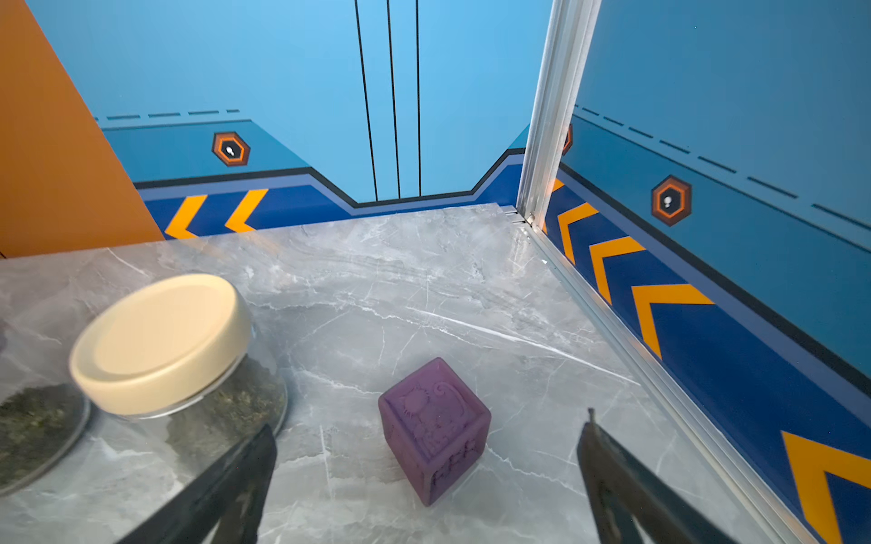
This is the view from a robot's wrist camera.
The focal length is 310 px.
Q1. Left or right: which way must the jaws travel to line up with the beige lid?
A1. Left

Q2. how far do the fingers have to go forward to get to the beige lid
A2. 6.7 cm

